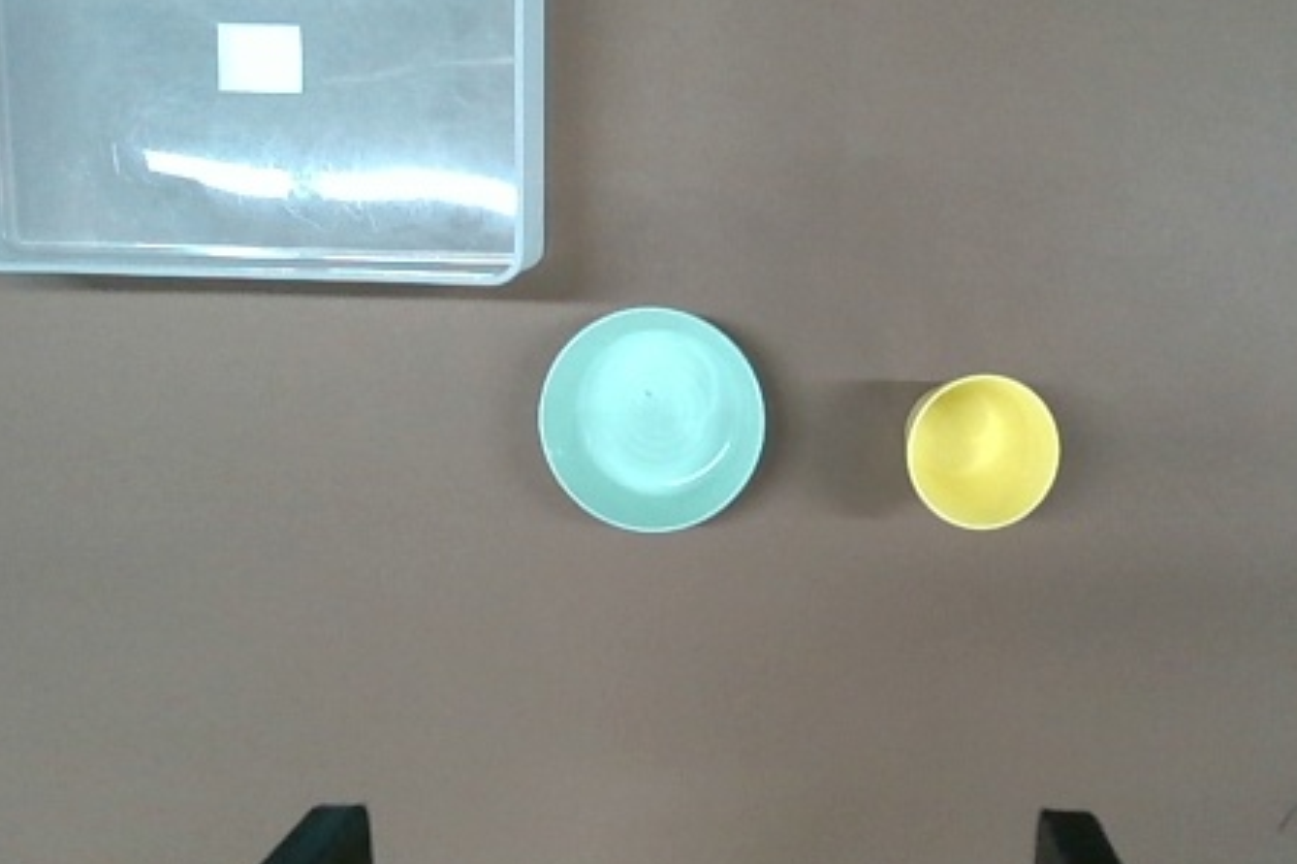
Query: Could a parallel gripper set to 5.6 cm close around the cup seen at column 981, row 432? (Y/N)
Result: N.
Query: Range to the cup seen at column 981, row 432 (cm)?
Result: Around 62.6 cm.
